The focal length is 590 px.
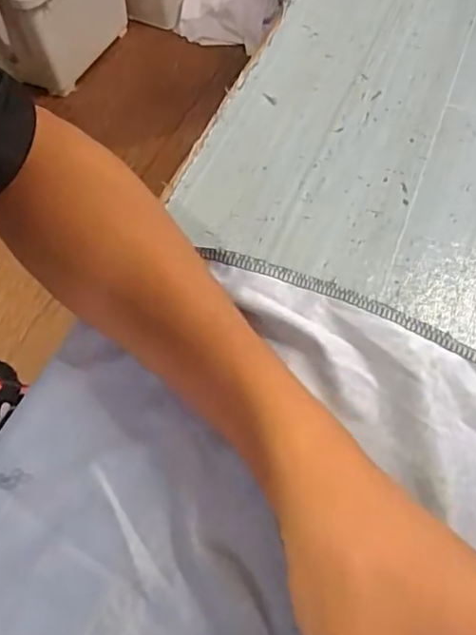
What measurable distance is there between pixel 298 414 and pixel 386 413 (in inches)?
3.06

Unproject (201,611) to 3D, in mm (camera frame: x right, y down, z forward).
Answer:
(-13, 108, 253)

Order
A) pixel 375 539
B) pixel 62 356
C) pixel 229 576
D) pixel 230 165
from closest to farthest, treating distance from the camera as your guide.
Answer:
pixel 375 539, pixel 229 576, pixel 62 356, pixel 230 165

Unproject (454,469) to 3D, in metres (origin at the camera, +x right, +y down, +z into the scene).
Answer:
(0.093, 0.061, 0.266)

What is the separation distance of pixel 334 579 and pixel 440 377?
118 millimetres

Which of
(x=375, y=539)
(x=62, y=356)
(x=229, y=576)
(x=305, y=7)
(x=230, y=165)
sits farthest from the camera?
(x=305, y=7)

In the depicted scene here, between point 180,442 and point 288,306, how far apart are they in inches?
3.26

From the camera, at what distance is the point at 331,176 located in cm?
35.4

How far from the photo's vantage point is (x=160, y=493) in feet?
0.895

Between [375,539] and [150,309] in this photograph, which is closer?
[375,539]

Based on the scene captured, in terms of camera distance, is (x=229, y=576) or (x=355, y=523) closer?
(x=355, y=523)

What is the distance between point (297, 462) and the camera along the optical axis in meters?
0.212

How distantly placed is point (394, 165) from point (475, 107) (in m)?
0.082

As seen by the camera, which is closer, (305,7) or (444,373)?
(444,373)

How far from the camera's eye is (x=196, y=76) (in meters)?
1.497

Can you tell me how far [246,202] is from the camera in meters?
0.349

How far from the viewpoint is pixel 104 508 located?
0.891 feet

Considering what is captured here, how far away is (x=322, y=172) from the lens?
0.356m

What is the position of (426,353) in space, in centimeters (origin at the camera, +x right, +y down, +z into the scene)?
(9.0, 1.4, 28.5)

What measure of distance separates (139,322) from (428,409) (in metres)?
0.134

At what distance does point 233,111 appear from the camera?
15.06 inches

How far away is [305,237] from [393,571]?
0.618ft

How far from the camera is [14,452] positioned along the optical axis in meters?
0.285
